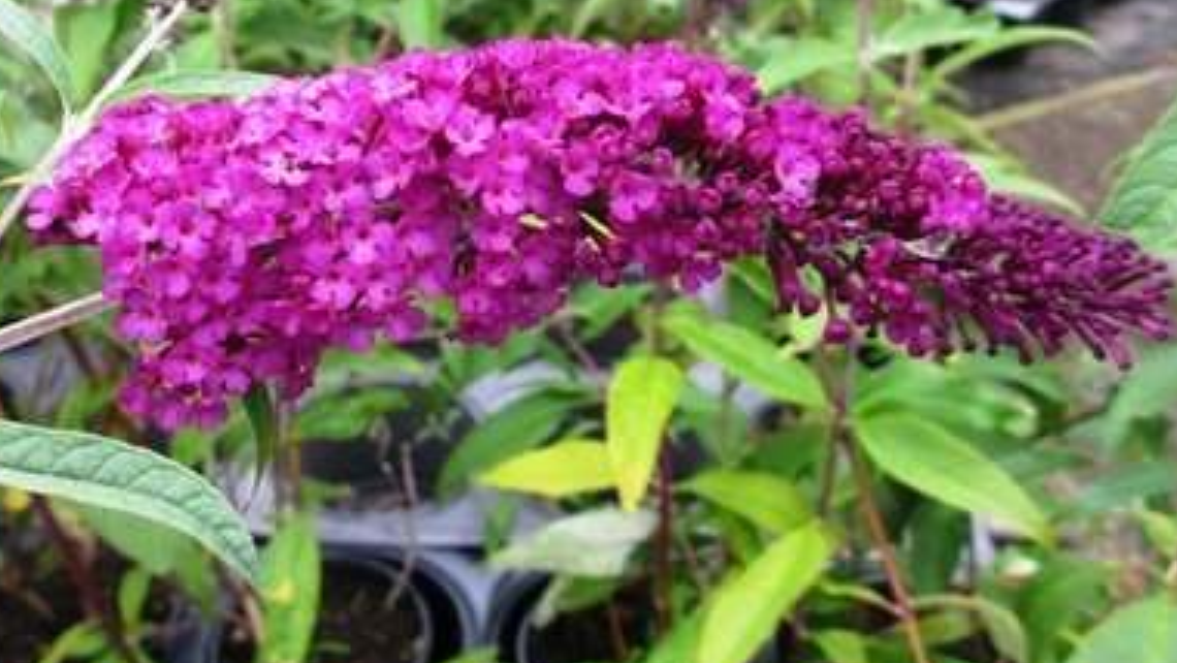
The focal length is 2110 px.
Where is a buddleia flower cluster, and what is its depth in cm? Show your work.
Location: (549, 218)
Edges: (29, 218), (1163, 274)
Apparent size = √((1163 − 29)² + (274 − 218)²) = 1135 px
Actual size ≈ 16.9 cm
Distance from the camera = focal length × actual size ÷ apparent size = 2110 × 16.9 ÷ 1135 = 31.4 cm
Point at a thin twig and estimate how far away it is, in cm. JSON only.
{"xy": [17, 206], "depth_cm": 32.9}
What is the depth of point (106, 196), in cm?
31.6
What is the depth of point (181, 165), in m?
0.316
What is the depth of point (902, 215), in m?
0.313
